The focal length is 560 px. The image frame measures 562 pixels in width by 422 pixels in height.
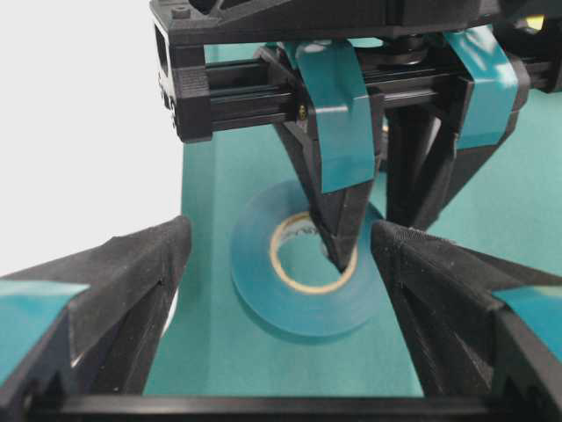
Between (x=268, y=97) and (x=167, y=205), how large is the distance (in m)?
0.113

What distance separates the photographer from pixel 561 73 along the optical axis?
0.183 meters

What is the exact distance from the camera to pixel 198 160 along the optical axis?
1.057ft

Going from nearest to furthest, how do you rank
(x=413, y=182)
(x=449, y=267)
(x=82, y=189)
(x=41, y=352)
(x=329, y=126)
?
(x=41, y=352)
(x=449, y=267)
(x=329, y=126)
(x=413, y=182)
(x=82, y=189)

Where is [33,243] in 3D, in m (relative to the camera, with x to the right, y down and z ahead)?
(-0.129, 0.019, 0.301)

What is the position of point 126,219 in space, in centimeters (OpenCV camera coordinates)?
(-8.0, 0.7, 30.8)

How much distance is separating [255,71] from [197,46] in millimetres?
35

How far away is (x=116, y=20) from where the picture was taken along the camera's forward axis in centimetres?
35.1

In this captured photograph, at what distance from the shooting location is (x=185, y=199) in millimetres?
314

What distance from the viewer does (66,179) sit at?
0.315 meters

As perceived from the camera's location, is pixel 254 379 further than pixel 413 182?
Yes

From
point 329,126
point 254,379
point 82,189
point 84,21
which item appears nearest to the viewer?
point 329,126

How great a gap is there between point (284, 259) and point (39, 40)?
204 mm

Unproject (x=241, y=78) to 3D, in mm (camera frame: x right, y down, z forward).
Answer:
(-10, -42, 184)

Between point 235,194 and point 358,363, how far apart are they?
0.370 feet

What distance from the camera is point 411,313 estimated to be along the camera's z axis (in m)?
0.137

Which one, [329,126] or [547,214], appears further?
[547,214]

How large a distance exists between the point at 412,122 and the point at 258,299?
0.132m

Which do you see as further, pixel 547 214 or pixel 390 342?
pixel 547 214

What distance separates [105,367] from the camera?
4.97 inches

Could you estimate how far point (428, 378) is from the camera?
125mm

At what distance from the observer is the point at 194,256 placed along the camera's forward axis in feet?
0.993

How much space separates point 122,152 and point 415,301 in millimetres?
227
